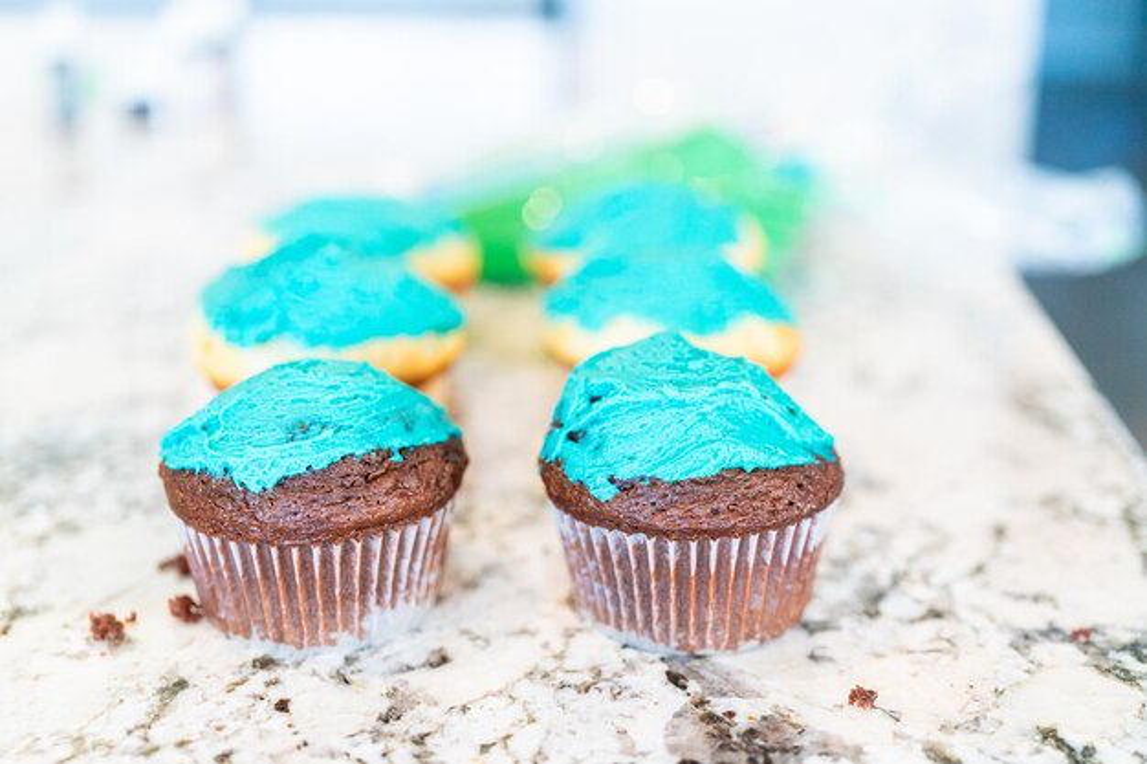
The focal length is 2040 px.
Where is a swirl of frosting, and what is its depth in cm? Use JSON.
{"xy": [677, 418], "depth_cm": 46.5}
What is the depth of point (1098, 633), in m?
0.480
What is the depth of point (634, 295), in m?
0.565
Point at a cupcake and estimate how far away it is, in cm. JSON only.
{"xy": [688, 495], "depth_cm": 46.0}
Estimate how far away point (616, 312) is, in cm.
56.3
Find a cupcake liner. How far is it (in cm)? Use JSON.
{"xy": [693, 585], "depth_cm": 47.2}
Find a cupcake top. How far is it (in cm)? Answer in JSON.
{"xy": [310, 457], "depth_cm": 46.2}
